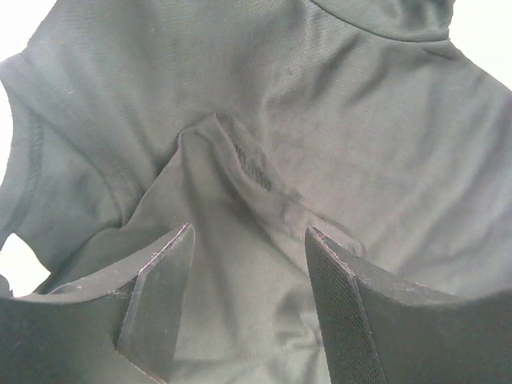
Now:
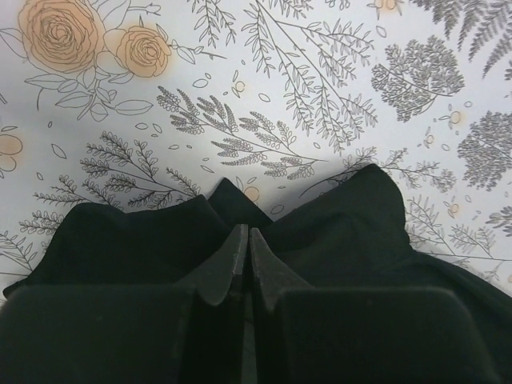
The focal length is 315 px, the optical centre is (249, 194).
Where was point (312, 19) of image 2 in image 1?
out of view
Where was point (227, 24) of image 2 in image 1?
out of view
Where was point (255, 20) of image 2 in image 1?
out of view
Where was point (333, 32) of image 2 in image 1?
out of view
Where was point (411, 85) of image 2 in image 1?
out of view
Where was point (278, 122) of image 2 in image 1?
out of view
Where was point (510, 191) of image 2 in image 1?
out of view
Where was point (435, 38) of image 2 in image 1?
out of view
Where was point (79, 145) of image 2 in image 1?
out of view
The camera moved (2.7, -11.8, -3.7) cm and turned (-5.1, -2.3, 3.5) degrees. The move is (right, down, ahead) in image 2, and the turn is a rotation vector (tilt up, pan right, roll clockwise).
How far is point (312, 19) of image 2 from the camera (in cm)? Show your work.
Match in image 1: out of view, so can't triangulate
Depth by eye ≈ 18.9 cm
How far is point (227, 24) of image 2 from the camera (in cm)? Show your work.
Match in image 1: out of view, so can't triangulate
Depth by eye ≈ 17.8 cm
